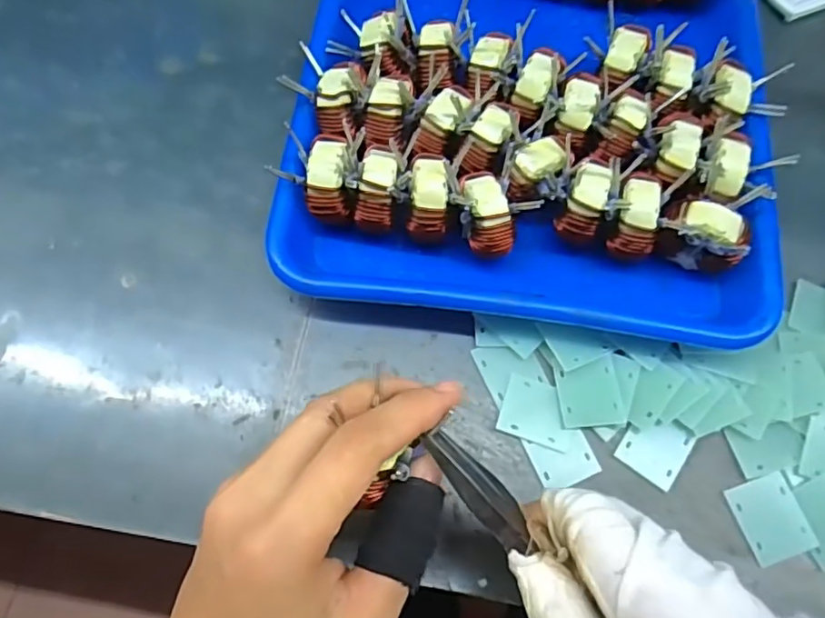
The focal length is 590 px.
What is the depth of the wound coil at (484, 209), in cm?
29.7
